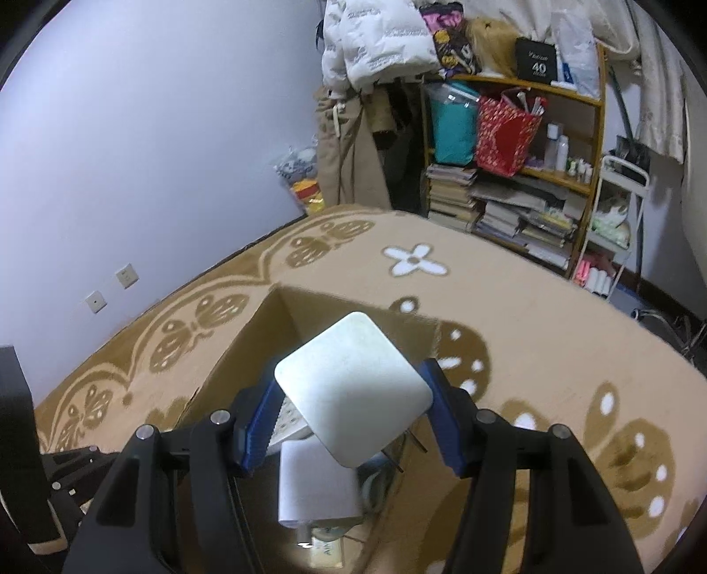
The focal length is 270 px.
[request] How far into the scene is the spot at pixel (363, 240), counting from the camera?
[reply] 47.5 cm.
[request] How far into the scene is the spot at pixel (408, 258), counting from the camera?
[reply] 41.5 cm.
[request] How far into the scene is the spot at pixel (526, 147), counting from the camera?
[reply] 65.0 cm.
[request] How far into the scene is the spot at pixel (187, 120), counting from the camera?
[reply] 78.8 cm.
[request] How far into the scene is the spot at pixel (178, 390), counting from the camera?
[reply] 28.1 cm.
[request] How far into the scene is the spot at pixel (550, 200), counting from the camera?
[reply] 79.1 cm.
